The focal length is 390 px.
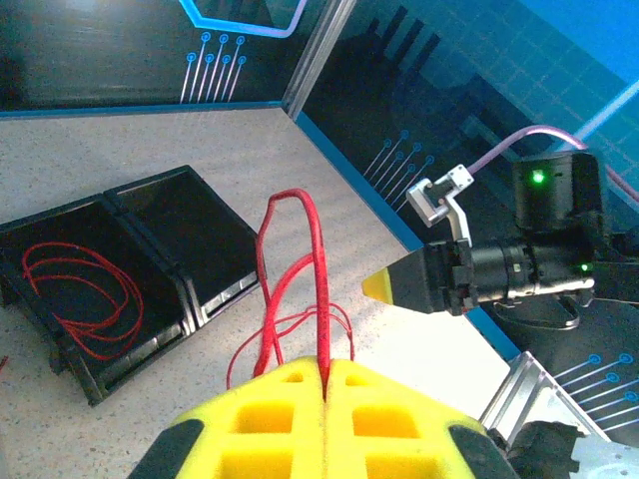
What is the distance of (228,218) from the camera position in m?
0.498

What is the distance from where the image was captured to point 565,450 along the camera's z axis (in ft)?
1.306

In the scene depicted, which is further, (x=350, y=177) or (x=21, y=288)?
(x=350, y=177)

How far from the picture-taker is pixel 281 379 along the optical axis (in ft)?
0.259

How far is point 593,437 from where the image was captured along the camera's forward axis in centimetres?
40.2

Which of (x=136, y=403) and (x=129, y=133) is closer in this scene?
(x=136, y=403)

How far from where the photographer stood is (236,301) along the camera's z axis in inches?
18.74

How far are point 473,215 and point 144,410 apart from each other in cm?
61.4

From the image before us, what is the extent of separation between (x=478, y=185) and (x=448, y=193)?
1.287 feet

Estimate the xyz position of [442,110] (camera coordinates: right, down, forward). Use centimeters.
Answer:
(22.6, -23.6, 70.9)

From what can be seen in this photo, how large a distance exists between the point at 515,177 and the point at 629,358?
49.7 centimetres

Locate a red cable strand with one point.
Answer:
(321, 289)

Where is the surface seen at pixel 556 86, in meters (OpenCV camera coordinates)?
(0.361, -0.232, 0.584)

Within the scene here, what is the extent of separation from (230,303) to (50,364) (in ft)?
0.607

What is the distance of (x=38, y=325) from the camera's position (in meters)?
0.347

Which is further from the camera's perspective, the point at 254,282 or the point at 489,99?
the point at 489,99

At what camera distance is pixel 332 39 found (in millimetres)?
808

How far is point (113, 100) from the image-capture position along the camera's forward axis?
0.640 metres
